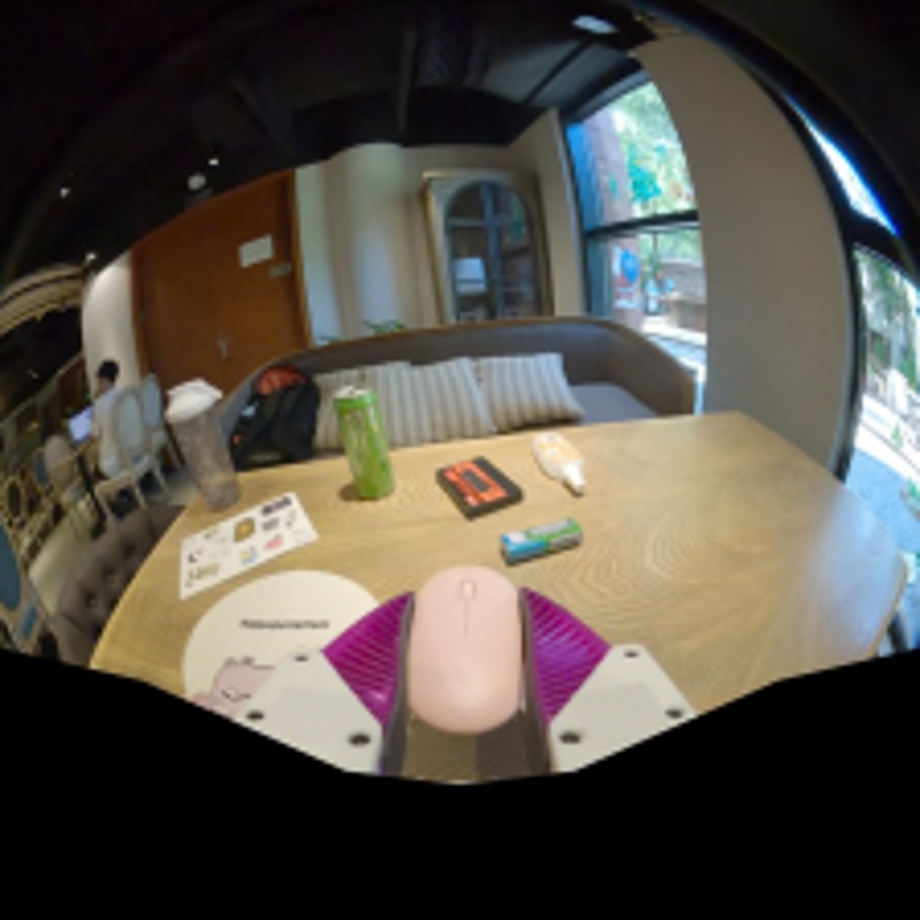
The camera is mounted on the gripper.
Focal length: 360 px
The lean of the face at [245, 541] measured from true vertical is 89°.
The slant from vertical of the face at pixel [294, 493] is 90°.
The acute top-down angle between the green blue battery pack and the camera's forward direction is 85°.
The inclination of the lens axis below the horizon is 27°.
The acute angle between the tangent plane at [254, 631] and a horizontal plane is 0°.
